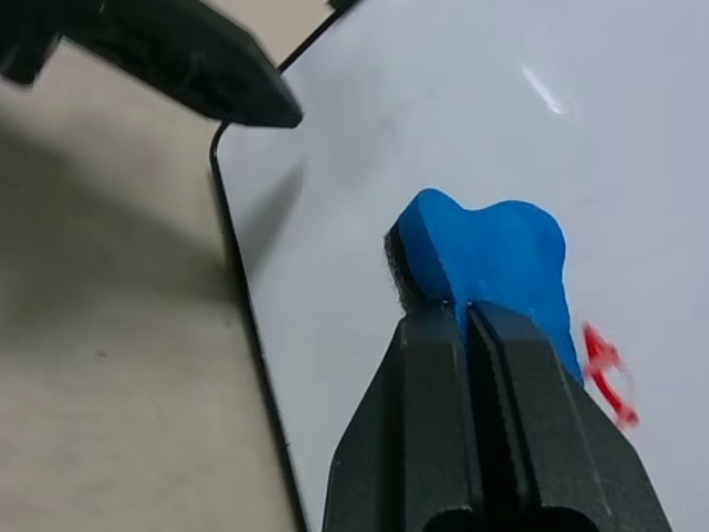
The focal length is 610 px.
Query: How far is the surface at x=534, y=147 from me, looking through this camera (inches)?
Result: Approx. 6.4 inches.
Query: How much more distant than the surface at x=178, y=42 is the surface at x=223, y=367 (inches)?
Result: Approx. 1.5 inches.
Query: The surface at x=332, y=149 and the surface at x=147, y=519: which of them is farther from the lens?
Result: The surface at x=332, y=149.
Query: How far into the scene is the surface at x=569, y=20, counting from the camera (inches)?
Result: Approx. 6.6 inches.
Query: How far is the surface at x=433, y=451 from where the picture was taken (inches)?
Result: Approx. 2.4 inches.
